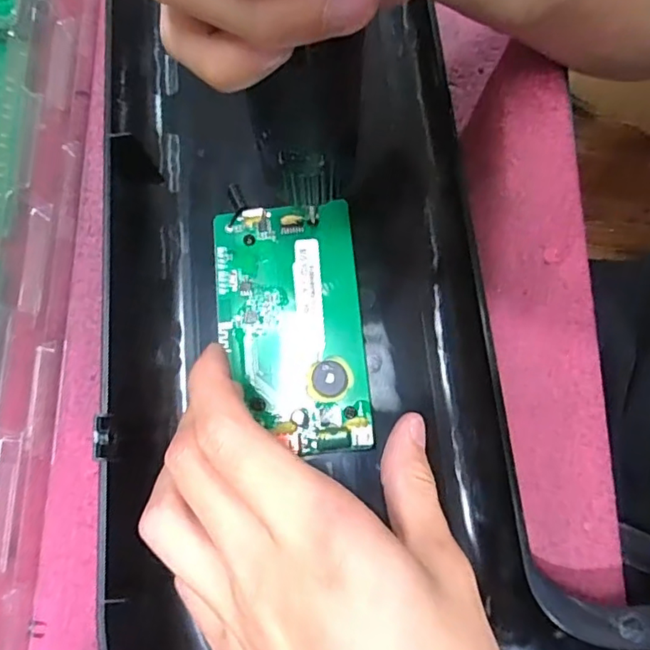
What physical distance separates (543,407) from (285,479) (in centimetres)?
12.3

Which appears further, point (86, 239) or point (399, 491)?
point (86, 239)

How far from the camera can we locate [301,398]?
22.4 cm

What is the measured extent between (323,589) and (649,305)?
0.35 metres

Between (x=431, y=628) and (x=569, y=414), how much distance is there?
0.12 meters

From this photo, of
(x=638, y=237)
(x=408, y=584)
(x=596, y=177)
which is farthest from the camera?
(x=638, y=237)

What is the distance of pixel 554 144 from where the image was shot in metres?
0.26

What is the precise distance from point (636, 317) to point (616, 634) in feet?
0.86

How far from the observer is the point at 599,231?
0.75m

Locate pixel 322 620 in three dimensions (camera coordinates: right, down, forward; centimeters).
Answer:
(-0.1, 7.5, 14.0)

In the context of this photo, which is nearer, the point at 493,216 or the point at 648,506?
the point at 493,216

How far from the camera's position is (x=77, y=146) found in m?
0.27

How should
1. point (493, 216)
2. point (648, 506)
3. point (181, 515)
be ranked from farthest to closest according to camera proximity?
1. point (648, 506)
2. point (493, 216)
3. point (181, 515)

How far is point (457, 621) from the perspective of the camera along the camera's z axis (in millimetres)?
150

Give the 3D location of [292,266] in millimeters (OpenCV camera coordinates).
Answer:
(-14, -25, 239)

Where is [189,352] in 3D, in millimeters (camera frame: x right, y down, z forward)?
(-58, 12, 234)

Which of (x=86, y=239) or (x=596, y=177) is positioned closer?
(x=86, y=239)

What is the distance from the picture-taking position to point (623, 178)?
0.63 meters

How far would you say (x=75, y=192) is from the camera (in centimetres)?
26.5

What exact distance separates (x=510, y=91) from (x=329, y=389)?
16.4cm

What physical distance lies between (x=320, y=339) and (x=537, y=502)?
0.344 ft

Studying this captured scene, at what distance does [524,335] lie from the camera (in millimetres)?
233

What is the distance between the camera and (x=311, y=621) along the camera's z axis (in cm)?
14.2
